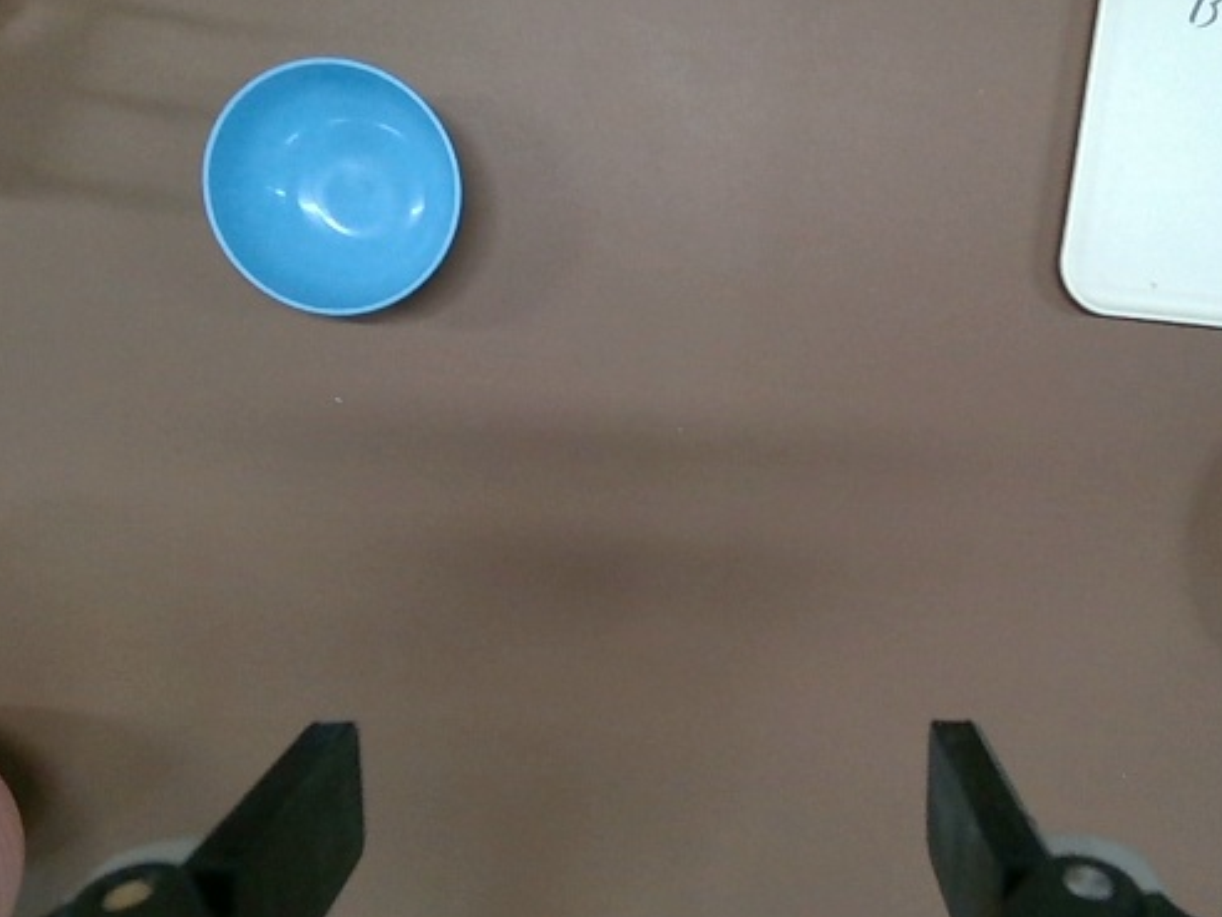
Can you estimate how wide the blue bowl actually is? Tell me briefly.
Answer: roughly 13.5 centimetres
